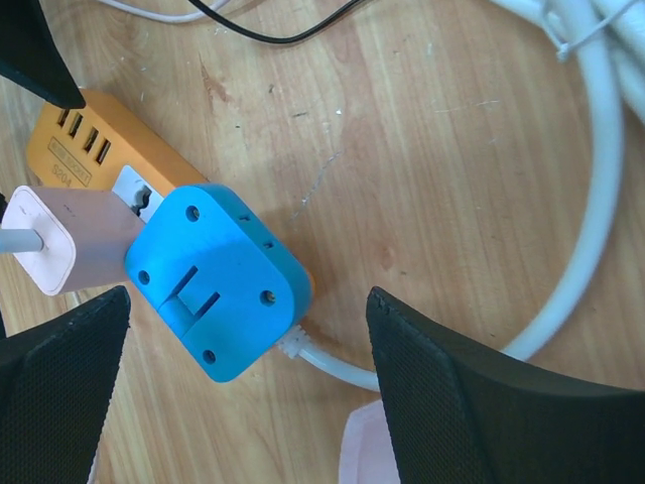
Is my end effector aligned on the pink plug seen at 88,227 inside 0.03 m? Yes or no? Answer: no
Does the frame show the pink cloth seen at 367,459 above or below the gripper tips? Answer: below
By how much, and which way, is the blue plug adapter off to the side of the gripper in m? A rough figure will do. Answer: 0.01 left
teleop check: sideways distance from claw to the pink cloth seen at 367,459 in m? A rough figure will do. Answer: 0.05 right
